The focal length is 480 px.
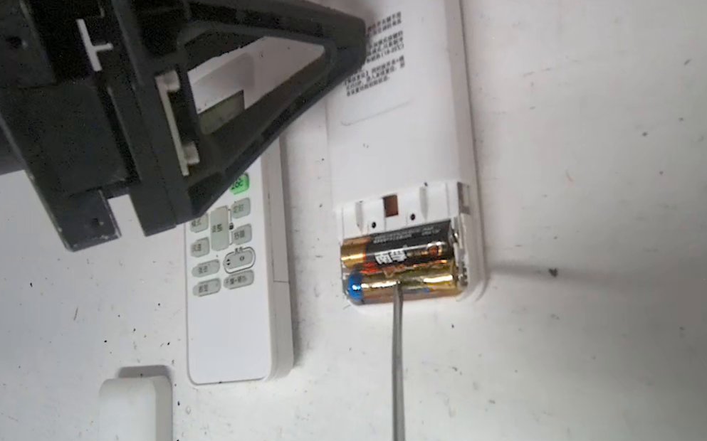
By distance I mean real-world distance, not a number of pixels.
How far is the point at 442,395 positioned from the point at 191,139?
0.11m

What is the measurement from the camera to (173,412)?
244mm

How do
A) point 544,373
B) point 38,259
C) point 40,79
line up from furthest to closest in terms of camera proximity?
point 38,259 → point 544,373 → point 40,79

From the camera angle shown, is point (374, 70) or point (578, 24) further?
point (374, 70)

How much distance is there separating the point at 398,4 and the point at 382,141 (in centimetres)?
4.3

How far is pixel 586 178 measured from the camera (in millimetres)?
135

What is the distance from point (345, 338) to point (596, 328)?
0.09 m

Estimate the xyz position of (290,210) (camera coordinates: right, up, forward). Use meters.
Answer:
(-0.026, 0.003, 0.210)

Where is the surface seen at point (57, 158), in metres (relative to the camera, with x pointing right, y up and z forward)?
(-0.069, 0.014, 0.123)

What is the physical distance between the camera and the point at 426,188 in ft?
0.50

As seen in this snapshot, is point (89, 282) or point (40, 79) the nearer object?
point (40, 79)

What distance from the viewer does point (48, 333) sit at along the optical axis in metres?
0.34

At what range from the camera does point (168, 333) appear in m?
0.25

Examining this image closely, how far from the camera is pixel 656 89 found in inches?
4.97

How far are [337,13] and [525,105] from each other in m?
0.07

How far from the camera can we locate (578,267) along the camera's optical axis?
0.13m

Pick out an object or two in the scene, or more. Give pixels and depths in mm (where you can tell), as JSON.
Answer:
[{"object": "small white rounded-square plastic cover", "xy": [134, 411], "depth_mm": 244}, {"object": "thin-shafted screwdriver", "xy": [398, 393]}, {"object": "white rectangular plastic remote control", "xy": [398, 45], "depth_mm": 161}]

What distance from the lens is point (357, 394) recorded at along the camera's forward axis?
17.7 centimetres
